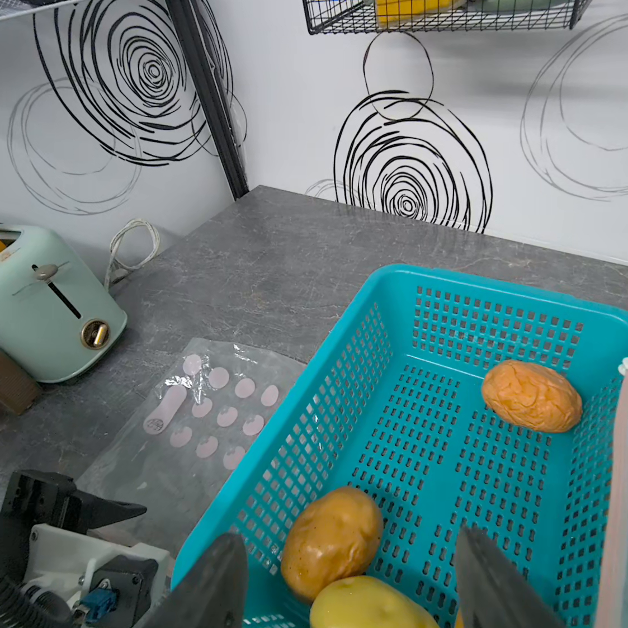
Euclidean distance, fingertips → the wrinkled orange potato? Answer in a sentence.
The wrinkled orange potato lies roughly 12.2 inches from the fingertips.
